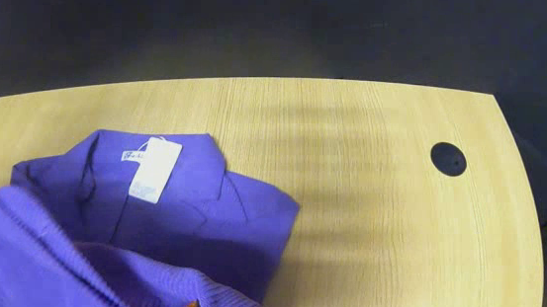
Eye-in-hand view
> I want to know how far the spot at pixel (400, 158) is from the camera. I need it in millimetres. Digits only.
381
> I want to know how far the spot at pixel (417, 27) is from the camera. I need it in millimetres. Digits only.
318
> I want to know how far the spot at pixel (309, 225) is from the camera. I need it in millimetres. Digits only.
327
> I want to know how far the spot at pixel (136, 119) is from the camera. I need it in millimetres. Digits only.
430
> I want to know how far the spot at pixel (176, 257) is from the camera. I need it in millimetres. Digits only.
299
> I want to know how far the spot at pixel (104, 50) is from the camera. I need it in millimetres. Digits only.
378
